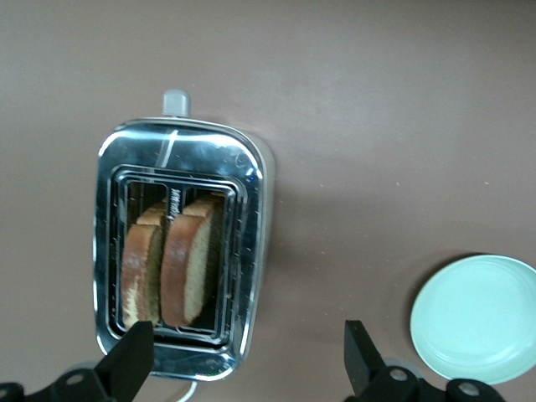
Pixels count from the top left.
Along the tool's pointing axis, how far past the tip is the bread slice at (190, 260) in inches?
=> 3.7
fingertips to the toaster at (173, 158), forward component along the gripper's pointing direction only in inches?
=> 4.7
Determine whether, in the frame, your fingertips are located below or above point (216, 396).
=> above
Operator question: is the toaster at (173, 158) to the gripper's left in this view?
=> yep
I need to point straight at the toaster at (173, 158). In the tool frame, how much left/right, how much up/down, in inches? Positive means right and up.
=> -2.8, +3.6
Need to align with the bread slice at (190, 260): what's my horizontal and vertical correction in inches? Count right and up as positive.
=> -2.1, +0.4
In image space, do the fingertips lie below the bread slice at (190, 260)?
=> yep
